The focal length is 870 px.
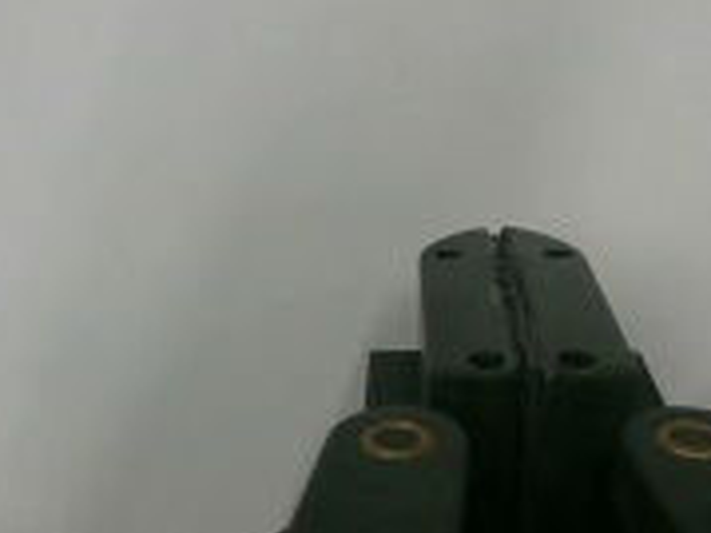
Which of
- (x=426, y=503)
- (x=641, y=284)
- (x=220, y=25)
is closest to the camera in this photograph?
(x=426, y=503)

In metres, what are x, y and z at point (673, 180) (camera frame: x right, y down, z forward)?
(0.042, -0.011, 0.110)

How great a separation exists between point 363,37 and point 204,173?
29 mm

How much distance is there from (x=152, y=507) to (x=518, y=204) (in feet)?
0.204

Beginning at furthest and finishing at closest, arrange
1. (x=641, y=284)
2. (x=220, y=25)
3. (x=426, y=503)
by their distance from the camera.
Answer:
(x=220, y=25), (x=641, y=284), (x=426, y=503)

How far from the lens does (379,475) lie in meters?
0.070

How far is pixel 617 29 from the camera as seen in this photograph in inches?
4.60

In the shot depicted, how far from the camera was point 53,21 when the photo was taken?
13.4 centimetres

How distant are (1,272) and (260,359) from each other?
0.040 m

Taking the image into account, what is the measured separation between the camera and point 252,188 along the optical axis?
0.122 meters

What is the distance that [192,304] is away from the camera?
0.391 feet

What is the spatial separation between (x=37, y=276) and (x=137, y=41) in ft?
0.119

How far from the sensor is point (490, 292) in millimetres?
92

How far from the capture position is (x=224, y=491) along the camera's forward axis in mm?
112

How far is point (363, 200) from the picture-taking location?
11.8 cm

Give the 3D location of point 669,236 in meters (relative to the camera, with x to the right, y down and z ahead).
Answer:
(0.041, -0.004, 0.109)

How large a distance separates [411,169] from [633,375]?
50 mm

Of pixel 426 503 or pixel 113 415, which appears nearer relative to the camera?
pixel 426 503

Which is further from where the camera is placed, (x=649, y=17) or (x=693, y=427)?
(x=649, y=17)

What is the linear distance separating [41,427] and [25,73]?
0.052 metres

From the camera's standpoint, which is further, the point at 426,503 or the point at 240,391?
the point at 240,391

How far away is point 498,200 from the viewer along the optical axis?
11.4 centimetres

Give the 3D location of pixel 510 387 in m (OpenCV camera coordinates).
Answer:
(0.015, 0.011, 0.080)
